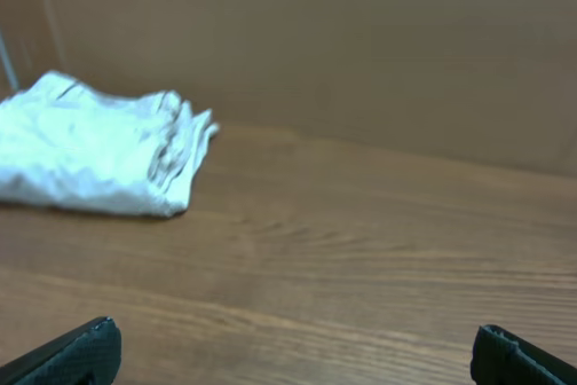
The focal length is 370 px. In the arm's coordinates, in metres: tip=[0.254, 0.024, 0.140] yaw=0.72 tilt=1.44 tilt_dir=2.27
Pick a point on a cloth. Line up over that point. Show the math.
Cloth: pixel (66, 166)
Going straight down, the gripper lands: below the picture
Offset right in the picture ≈ -0.202 m
Offset up in the picture ≈ 0.245 m
Picture right, in the arm's axes = (cos(yaw), sin(yaw)) = (cos(0.72), sin(0.72)) = (0.752, 0.659)
Picture up, in the arm's axes = (-sin(yaw), cos(yaw)) = (-0.659, 0.752)
Move = offset right × picture right + offset up × picture up = -0.202 × (0.752, 0.659) + 0.245 × (-0.659, 0.752) = (-0.313, 0.051) m
Goal = tip + move = (0.254, 0.024) + (-0.313, 0.051) = (-0.059, 0.075) m
Distance to move = √((-0.313)² + 0.051²) = 0.317 m
Lined up already (within 0.02 m)? 0.317 ≥ 0.02, so no
